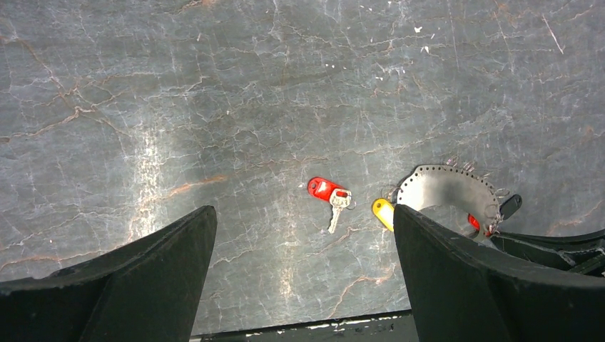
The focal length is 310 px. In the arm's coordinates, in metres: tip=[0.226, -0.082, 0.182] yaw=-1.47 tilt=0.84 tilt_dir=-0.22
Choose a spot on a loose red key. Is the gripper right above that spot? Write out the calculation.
Loose red key: pixel (324, 189)
Where the gripper would land: (248, 174)
Offset right in the picture ~ 0.080 m
Offset up in the picture ~ -0.020 m
Picture right, in the arm's axes = (cos(yaw), sin(yaw)) = (cos(-1.47), sin(-1.47)) = (0.101, -0.995)
Picture up, in the arm's axes = (-sin(yaw), cos(yaw)) = (0.995, 0.101)
Move = offset right * picture right + offset up * picture up = 0.080 * (0.101, -0.995) + (-0.020) * (0.995, 0.101) = (-0.012, -0.082) m
New position = tip + move = (0.226, -0.082) + (-0.012, -0.082) = (0.214, -0.164) m
Length of the move = sqrt((-0.012)**2 + (-0.082)**2) = 0.083 m
Lined up (within 0.02 m)? 0.083 >= 0.02, so no
